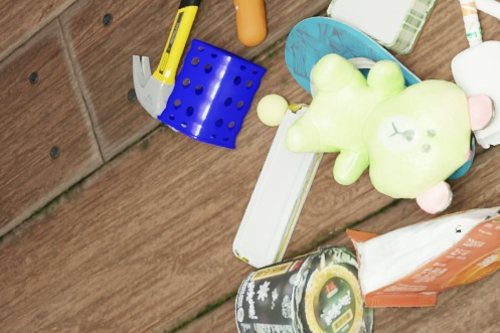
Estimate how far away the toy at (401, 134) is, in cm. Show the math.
Opposite edges: (312, 68), (485, 127)
Physical size ≈ 19.5 cm
Size in the image = √((485 - 312)² + (127 - 68)²) = 183 px
Focal length ≈ 920 px
Depth = focal length · physical size / size in the image = 920 · 19.5 / 183 = 98.0 cm
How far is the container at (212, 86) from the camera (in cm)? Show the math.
Opposite edges: (229, 51), (191, 139)
Physical size ≈ 12.2 cm
Size in the image = √((229 - 191)² + (139 - 51)²) = 96 px
Depth = focal length · physical size / size in the image = 920 · 12.2 / 96 = 116.9 cm
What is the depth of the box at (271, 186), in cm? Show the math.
Opposite edges: (307, 107), (245, 263)
Physical size ≈ 20.8 cm
Size in the image = √((307 - 245)² + (263 - 107)²) = 168 px
Depth = focal length · physical size / size in the image = 920 · 20.8 / 168 = 113.9 cm
